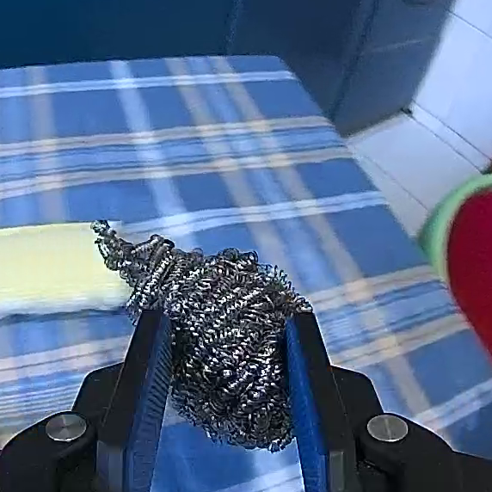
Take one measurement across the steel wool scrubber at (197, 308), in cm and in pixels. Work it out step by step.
Actual size ~ 3.9 cm
Opposite edges: (176, 407), (209, 254)
Size in the image = sqrt((209 - 176)**2 + (407 - 254)**2) = 157 px
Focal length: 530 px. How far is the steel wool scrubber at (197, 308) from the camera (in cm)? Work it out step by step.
Distance from the camera = focal length * actual size / size in the image = 530 * 3.9 / 157 = 13.2 cm
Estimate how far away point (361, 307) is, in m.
0.29
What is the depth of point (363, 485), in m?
0.07
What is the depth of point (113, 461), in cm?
7.2
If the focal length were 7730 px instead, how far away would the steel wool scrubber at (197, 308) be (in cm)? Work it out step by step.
Distance from the camera = focal length * actual size / size in the image = 7730 * 3.9 / 157 = 192.0 cm
